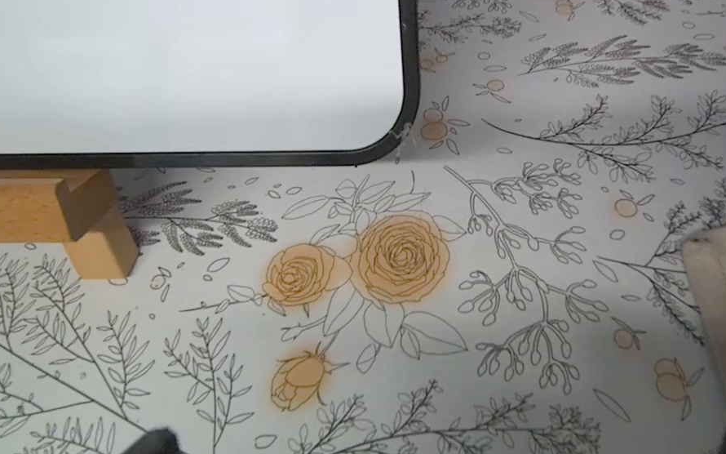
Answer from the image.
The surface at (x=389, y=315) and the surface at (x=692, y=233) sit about 0.125 meters from each other.
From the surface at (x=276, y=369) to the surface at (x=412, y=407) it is 0.051 meters.
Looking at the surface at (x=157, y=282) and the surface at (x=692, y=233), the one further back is the surface at (x=157, y=282).
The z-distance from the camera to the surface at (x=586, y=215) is 0.220 meters.
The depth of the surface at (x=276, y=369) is 0.211 meters.
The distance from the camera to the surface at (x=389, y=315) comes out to 0.213 meters.
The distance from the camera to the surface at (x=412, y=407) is 0.194 meters.
